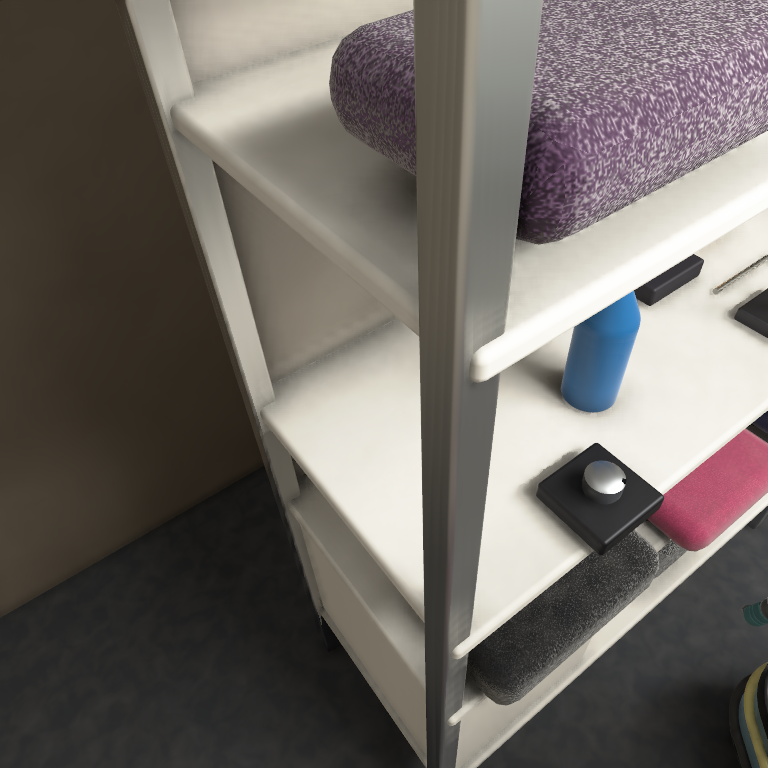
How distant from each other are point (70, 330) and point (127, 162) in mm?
351

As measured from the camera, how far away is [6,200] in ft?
3.466

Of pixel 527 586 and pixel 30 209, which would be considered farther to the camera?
pixel 30 209

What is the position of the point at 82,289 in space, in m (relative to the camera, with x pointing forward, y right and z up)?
(1.224, -0.574, 0.180)

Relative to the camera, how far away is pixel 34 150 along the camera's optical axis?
3.406 feet

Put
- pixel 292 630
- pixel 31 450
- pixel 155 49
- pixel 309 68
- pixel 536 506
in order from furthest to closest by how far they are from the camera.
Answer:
pixel 292 630
pixel 31 450
pixel 536 506
pixel 309 68
pixel 155 49

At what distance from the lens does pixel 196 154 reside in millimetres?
606

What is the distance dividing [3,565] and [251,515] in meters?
0.589

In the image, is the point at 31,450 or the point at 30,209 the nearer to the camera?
the point at 30,209

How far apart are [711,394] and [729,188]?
48.0 cm

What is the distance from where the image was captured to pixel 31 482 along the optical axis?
141.3cm

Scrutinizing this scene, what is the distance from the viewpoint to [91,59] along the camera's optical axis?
1012mm

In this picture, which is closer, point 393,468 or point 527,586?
point 527,586

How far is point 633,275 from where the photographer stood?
0.381m

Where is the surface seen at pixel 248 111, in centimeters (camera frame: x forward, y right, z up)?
(54.8, -11.6, 23.2)

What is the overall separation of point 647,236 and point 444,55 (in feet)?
0.710

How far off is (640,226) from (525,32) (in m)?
0.206

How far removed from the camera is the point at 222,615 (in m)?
1.568

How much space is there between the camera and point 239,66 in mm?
613

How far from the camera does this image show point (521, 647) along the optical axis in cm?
77.0

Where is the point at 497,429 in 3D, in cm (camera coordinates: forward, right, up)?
(82.0, 14.5, -5.8)

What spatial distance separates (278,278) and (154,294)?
634 mm

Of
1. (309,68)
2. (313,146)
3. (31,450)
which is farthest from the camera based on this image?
(31,450)
